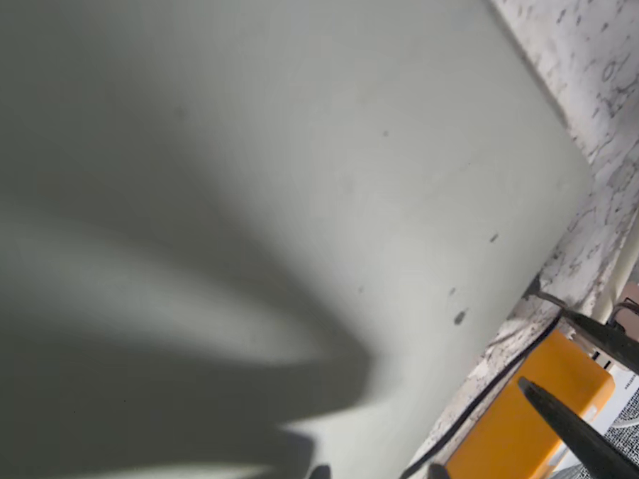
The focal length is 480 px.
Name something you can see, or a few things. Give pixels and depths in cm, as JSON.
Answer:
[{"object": "laptop lid", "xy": [115, 117], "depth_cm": 4.4}]

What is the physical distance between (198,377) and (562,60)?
0.097 meters

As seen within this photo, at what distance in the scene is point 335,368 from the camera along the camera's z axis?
3.40 inches

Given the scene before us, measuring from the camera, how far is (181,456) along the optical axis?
0.241 ft

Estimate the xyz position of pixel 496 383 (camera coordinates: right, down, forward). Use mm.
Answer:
(72, 55, 190)

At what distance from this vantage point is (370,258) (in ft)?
0.250

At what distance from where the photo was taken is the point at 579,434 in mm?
142

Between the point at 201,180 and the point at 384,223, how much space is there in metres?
0.032

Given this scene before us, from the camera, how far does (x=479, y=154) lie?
0.079m

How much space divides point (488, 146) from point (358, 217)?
0.092ft

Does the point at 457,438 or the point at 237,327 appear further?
the point at 457,438

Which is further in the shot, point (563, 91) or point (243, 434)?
point (563, 91)

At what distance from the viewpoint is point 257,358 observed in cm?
7.3

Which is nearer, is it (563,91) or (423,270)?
(423,270)

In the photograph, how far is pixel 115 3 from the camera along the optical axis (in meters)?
0.040

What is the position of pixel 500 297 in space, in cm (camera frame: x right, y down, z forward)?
(4.5, 1.3, 11.5)

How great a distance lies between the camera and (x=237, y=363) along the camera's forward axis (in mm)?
70
